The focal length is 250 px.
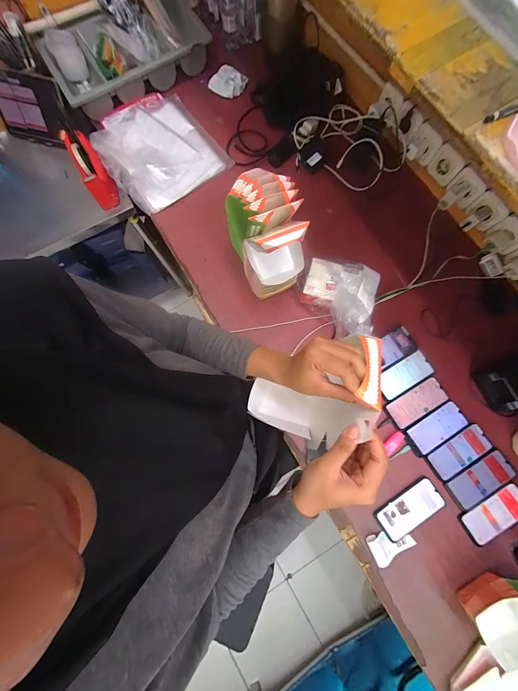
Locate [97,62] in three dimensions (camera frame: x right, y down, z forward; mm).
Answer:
(-490, -856, 745)

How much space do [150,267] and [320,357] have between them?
1209mm

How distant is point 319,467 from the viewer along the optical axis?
0.950 feet

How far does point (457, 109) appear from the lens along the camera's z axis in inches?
12.71

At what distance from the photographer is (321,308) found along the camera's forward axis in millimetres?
675

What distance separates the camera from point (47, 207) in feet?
3.08

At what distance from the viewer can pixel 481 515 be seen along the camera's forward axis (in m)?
0.60

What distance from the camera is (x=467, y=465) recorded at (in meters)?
0.62

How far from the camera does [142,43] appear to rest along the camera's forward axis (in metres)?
0.81

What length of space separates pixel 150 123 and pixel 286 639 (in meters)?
2.31

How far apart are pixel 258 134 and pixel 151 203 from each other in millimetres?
416

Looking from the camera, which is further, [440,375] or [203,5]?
[203,5]

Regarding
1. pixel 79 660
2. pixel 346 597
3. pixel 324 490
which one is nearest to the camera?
pixel 79 660

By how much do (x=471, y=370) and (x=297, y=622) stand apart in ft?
5.13

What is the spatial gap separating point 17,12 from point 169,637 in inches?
55.50

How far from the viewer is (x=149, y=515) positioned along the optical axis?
204mm

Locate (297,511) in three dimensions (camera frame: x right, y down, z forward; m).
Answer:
(0.048, 0.205, 0.303)

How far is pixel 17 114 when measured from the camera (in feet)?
2.60

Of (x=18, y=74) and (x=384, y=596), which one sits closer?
(x=384, y=596)

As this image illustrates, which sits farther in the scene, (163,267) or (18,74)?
(163,267)

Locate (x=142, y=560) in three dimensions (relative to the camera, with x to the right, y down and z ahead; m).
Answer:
(-0.089, 0.166, 0.190)

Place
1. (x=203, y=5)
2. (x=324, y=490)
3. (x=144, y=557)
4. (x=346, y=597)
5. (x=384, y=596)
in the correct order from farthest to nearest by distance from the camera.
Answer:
1. (x=346, y=597)
2. (x=203, y=5)
3. (x=384, y=596)
4. (x=324, y=490)
5. (x=144, y=557)

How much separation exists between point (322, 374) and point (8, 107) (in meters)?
1.27
